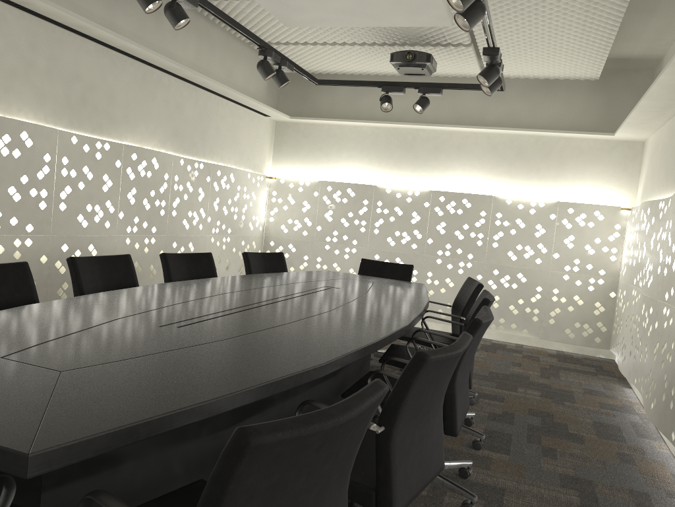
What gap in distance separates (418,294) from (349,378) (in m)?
0.87

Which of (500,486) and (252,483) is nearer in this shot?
(252,483)

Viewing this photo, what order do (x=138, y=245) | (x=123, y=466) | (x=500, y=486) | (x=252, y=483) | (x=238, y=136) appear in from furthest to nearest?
(x=238, y=136), (x=138, y=245), (x=500, y=486), (x=123, y=466), (x=252, y=483)

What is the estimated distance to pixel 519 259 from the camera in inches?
219

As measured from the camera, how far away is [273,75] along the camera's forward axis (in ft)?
12.5

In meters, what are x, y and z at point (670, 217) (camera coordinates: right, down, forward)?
(2.01, -0.22, 3.53)

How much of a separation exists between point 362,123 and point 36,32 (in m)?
3.25

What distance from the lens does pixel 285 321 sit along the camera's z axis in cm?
219

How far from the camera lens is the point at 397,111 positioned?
238 inches

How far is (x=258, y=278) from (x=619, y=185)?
12.3 feet

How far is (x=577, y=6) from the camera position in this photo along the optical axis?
3609mm

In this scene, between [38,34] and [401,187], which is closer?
[38,34]

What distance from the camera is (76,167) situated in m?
3.75

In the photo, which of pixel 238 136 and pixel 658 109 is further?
pixel 238 136

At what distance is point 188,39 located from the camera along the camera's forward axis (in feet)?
15.8

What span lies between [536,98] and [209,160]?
316cm

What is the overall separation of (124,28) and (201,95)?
1.05 m

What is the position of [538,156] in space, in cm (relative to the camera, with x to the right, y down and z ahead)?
(193, -93, 562)

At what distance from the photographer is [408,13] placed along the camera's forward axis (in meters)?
3.05

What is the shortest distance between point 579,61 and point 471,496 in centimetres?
378

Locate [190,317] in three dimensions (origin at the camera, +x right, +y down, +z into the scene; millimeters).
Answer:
(-520, 228, 2074)

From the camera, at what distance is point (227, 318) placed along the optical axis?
84.2 inches

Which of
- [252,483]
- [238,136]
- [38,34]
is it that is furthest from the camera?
[238,136]
